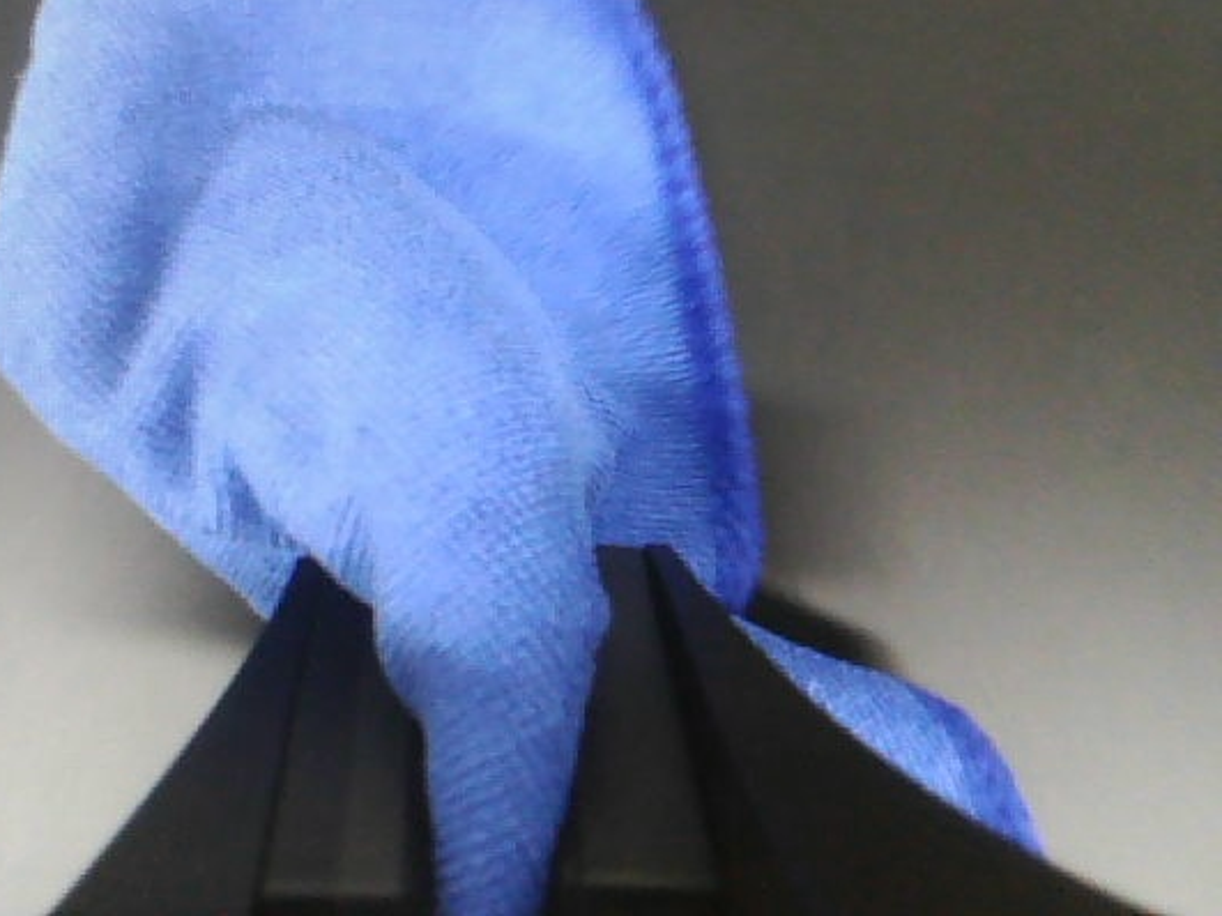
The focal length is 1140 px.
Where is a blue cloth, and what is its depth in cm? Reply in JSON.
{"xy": [355, 261], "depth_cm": 11.7}
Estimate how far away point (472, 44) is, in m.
0.148
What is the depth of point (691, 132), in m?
0.168
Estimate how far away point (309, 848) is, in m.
0.075
